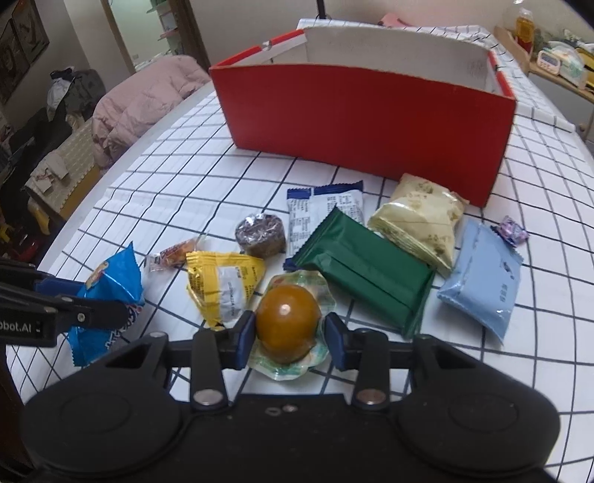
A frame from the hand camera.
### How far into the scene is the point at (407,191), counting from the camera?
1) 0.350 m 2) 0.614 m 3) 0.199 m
3

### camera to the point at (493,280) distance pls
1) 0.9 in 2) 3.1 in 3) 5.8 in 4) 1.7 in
3

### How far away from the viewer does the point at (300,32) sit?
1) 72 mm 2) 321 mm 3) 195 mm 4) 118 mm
2

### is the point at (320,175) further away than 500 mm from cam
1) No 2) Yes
1

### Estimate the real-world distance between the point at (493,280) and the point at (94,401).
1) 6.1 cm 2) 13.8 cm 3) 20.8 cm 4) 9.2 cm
3

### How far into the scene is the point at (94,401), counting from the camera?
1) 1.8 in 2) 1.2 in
1

